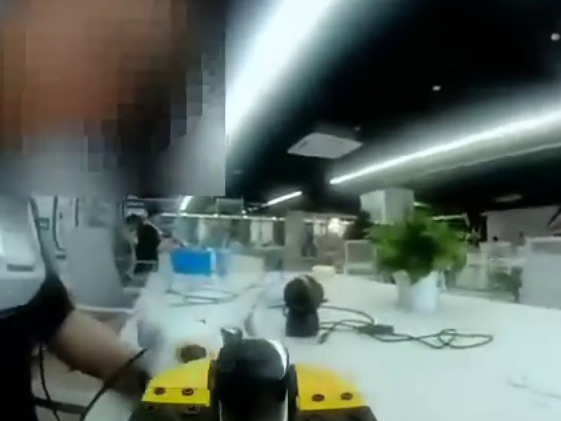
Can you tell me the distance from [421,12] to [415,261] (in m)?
2.13

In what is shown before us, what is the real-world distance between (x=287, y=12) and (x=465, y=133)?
2.94 m

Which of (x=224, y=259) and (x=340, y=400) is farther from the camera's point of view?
(x=224, y=259)

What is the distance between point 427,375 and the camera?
368mm

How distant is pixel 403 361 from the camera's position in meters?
0.43

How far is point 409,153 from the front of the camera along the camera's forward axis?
4.13m

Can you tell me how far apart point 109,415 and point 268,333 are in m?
0.43

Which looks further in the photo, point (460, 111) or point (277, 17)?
point (460, 111)

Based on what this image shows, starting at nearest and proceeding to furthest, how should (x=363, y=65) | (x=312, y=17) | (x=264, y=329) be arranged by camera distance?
1. (x=264, y=329)
2. (x=312, y=17)
3. (x=363, y=65)

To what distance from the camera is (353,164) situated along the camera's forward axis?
4930 millimetres

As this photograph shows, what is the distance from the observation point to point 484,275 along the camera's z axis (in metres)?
3.21

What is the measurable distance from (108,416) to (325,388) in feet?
1.02

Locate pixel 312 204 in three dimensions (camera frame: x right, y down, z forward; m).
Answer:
(0.643, -0.122, 5.647)

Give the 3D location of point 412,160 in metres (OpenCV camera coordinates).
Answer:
(2.147, -0.834, 4.197)

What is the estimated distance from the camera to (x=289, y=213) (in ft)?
18.78

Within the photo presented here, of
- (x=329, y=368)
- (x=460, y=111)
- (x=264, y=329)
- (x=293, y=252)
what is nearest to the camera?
(x=329, y=368)

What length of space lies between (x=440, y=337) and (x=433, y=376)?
0.678ft

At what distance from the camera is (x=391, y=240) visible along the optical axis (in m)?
0.84

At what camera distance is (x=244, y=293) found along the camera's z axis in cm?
109.3

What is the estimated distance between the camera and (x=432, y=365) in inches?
15.79

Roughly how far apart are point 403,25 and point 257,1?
1.22 meters

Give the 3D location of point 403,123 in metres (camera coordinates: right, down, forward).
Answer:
(1.674, -1.204, 3.470)

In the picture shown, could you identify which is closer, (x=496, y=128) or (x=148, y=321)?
(x=148, y=321)
